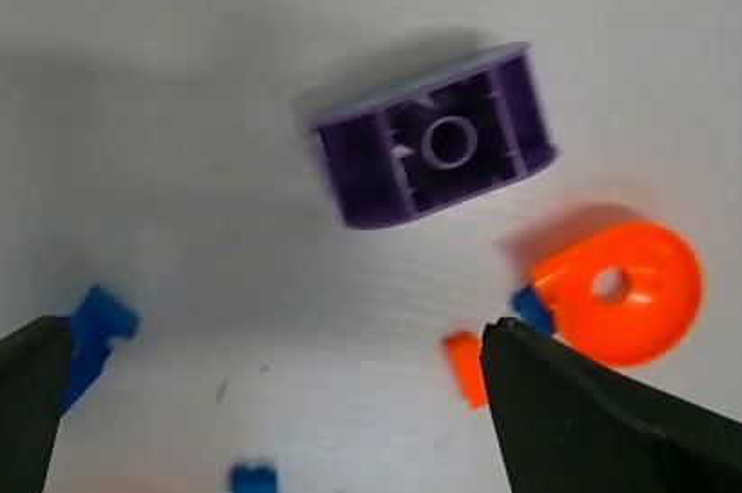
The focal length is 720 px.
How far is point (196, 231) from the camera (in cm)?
22.4
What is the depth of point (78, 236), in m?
0.22
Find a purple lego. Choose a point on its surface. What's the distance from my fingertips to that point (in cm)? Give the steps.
Where the fingertips would meet: pixel (273, 328), depth ≈ 14.9 cm
Purple lego: pixel (425, 144), depth ≈ 18.2 cm
Forward = object depth - fingertip depth = 18.2 - 14.9 = 3.3 cm
Right of the fingertips ≈ 3.8 cm
Down from the fingertips ≈ -4.2 cm
Straight-line distance = √(forward² + right² + down²) = √(3.3² + 3.8² + (-4.2)²) = 6.6 cm
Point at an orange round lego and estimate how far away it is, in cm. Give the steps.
Position in the image: (626, 328)
Edge pixels: (557, 329), (698, 261)
Apparent size = √((698 - 557)² + (329 - 261)²) = 157 px
Real size ≈ 4.8 cm
Depth = focal length × real size / apparent size = 720 × 4.8 / 157 = 22.0 cm
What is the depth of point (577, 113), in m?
0.22
